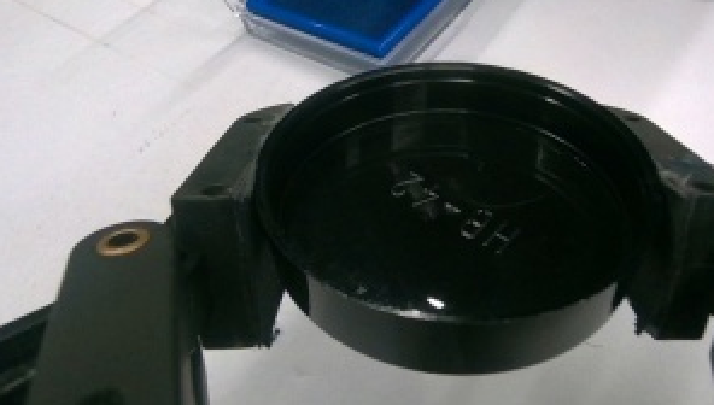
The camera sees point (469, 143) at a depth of 114 mm.
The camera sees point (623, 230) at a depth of 89 mm.
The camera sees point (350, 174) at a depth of 112 mm.
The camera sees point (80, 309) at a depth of 67 mm.
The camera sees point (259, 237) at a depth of 86 mm.
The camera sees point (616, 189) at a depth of 93 mm.
